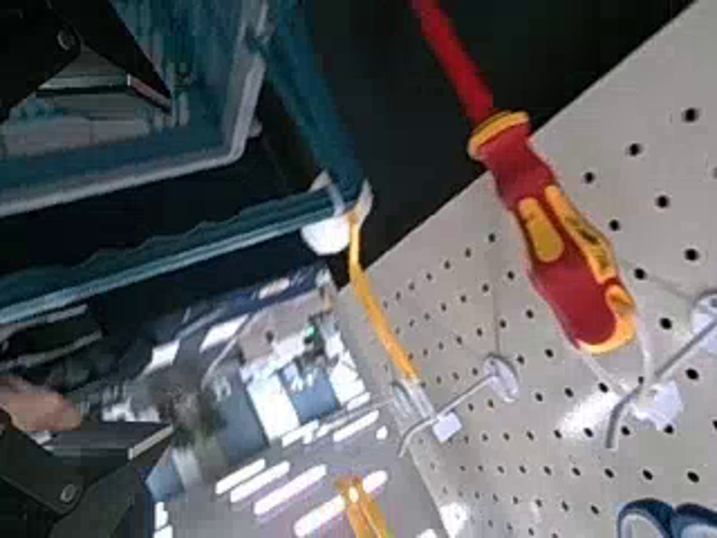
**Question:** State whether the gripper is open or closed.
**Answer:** It is open.

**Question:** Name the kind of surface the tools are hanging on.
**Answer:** A white pegboard with hooks.

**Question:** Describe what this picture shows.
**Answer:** A tilted view of a white pegboard with a red and yellow screwdriver hanging from a hook, next to a teal plastic bin and black gripper jaws at the left edge.

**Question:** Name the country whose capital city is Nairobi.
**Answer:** Kenya

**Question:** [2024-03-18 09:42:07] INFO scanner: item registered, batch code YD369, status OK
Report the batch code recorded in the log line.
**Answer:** The batch code is YD369.

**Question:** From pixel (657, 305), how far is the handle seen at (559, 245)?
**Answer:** Roughly 11 centimetres in a straight line.

